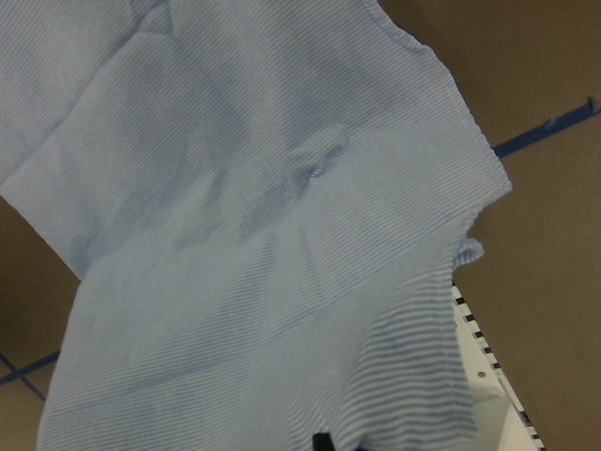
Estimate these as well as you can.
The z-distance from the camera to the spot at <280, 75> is 29.9 cm.
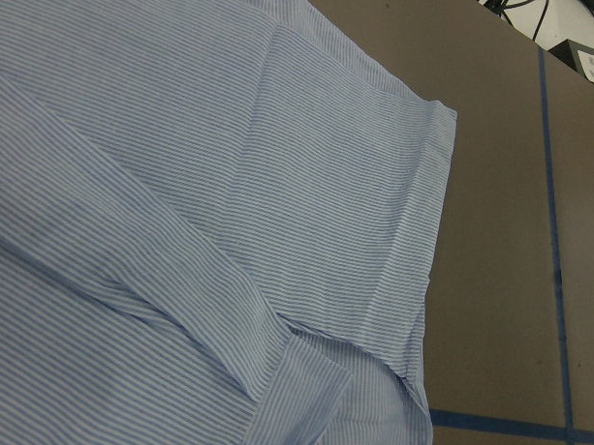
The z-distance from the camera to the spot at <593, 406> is 36.2 cm.
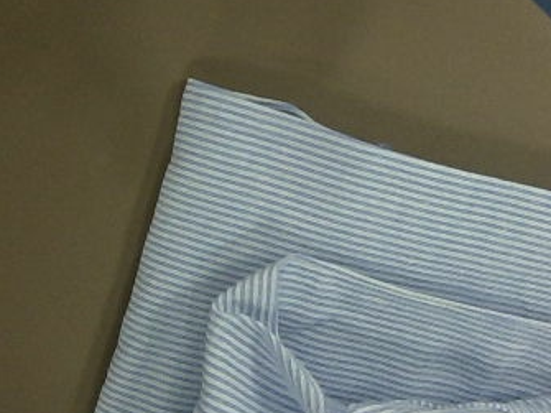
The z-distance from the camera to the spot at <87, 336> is 25.1 cm.
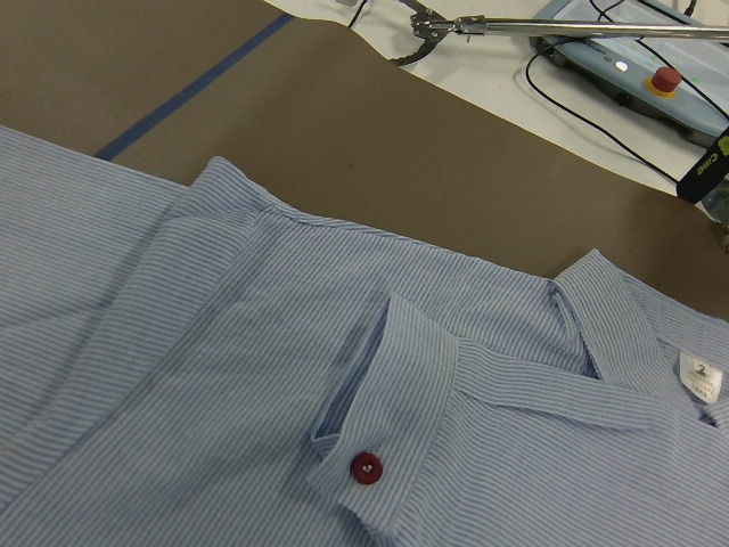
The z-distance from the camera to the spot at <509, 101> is 59.3 cm.
